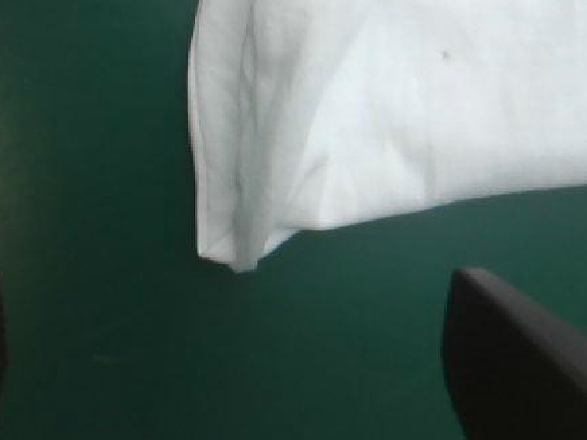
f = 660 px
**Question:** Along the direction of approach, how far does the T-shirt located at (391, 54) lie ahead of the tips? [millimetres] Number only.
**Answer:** 92

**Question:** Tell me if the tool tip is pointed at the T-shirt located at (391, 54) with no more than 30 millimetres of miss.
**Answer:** No.

